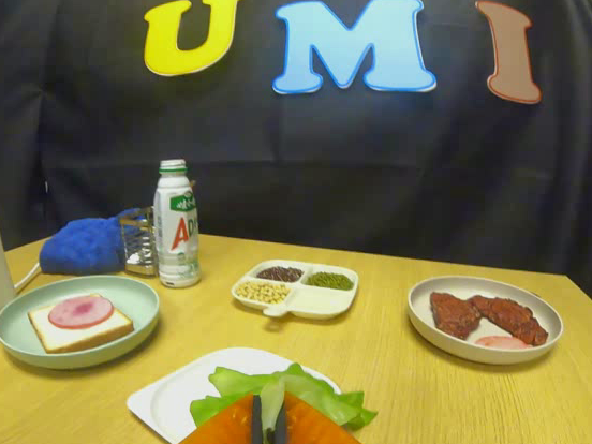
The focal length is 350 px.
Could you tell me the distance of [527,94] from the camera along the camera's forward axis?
1.825 feet

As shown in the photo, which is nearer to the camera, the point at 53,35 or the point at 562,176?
the point at 562,176

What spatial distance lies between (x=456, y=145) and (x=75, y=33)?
1248 mm

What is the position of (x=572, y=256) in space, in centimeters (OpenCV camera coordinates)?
(57.8, 6.0, 56.0)

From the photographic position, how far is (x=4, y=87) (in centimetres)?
68.4

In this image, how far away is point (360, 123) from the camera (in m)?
0.69

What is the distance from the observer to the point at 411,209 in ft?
2.27

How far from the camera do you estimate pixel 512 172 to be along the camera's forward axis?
59.8 centimetres

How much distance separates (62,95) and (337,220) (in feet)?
3.12

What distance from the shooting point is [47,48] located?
0.78 metres

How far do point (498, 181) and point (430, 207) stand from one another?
0.514 feet

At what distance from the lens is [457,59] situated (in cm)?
60.2

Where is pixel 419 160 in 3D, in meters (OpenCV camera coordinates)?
(0.248, -0.146, 0.667)

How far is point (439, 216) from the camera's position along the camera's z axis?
2.197 feet

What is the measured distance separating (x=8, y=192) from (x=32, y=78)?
418 millimetres

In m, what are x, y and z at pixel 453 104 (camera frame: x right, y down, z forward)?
(0.317, -0.278, 0.623)

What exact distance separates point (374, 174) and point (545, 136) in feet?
1.25

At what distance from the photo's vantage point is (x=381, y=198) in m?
0.70

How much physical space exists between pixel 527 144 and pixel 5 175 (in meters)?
1.28
